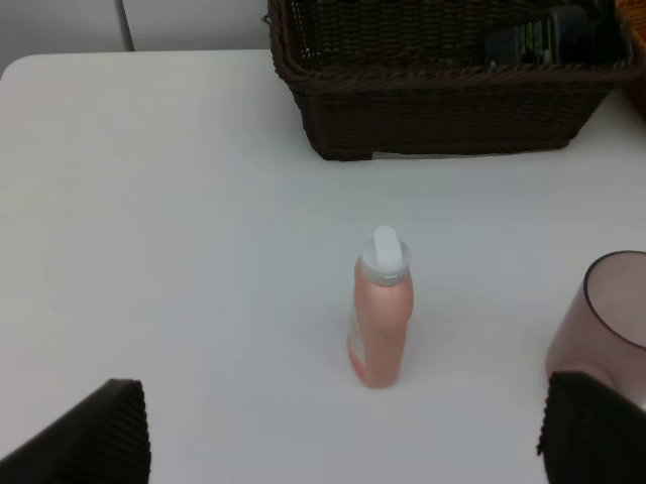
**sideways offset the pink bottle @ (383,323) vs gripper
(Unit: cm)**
Right by 2.9 cm

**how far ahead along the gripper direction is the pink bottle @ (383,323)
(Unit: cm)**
About 19.8 cm

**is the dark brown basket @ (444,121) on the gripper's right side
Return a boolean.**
True

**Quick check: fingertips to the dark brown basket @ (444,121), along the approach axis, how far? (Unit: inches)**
About 15.5 in

